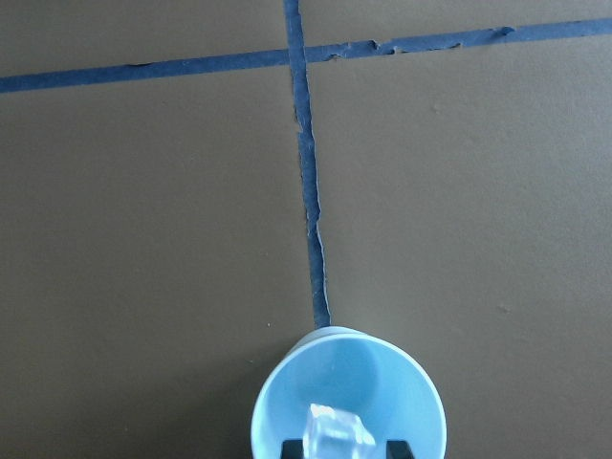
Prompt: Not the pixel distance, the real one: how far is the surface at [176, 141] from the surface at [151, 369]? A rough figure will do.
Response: 14 cm

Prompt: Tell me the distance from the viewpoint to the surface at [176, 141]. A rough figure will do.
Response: 26 cm

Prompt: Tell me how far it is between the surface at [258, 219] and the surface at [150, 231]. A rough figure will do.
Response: 6 cm

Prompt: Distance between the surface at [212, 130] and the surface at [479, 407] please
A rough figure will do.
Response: 23 cm

